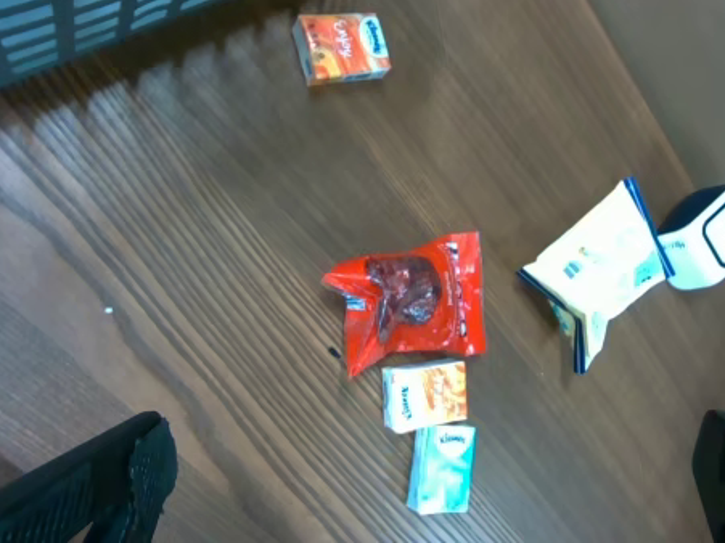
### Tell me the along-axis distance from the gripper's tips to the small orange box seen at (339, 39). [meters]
About 0.400 m

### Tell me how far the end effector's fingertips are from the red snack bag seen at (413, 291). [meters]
About 0.331 m

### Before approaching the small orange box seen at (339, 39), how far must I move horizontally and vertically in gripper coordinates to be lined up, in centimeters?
8.0 cm to the left and 4.3 cm up

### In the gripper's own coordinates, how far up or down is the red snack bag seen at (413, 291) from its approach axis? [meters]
0.142 m down

